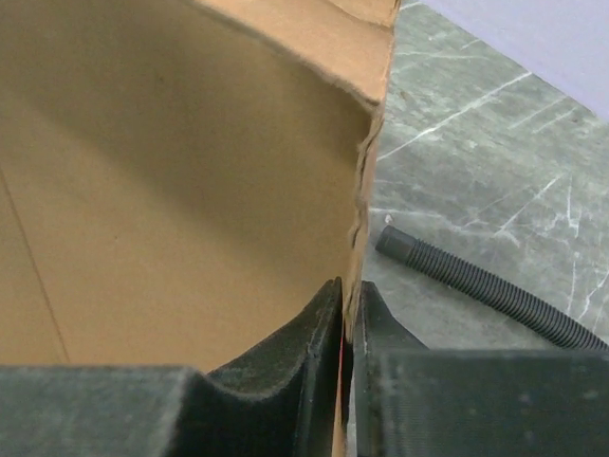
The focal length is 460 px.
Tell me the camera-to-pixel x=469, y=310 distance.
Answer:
0.356 meters
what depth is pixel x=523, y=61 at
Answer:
0.476 meters
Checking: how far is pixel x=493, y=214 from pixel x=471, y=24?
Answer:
0.237 meters
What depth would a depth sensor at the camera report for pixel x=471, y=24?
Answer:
0.493 meters
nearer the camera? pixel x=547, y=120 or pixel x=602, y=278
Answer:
pixel x=602, y=278
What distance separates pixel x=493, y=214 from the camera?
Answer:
0.396 meters
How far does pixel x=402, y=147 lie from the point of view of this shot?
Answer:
0.424 meters
